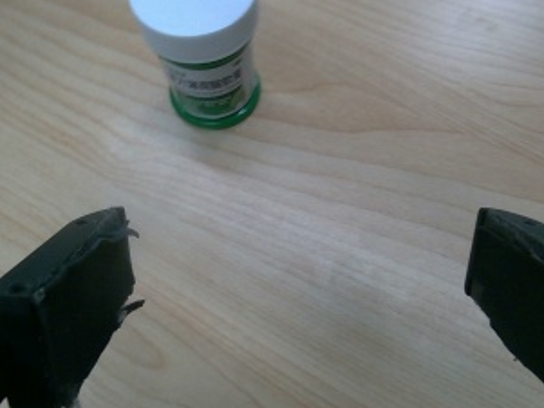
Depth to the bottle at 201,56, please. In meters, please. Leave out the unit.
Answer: 0.121
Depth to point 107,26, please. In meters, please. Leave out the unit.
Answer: 0.182
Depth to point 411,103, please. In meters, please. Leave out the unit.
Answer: 0.165
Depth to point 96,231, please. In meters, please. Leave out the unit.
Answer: 0.079
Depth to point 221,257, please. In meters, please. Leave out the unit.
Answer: 0.144
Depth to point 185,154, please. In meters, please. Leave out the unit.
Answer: 0.159
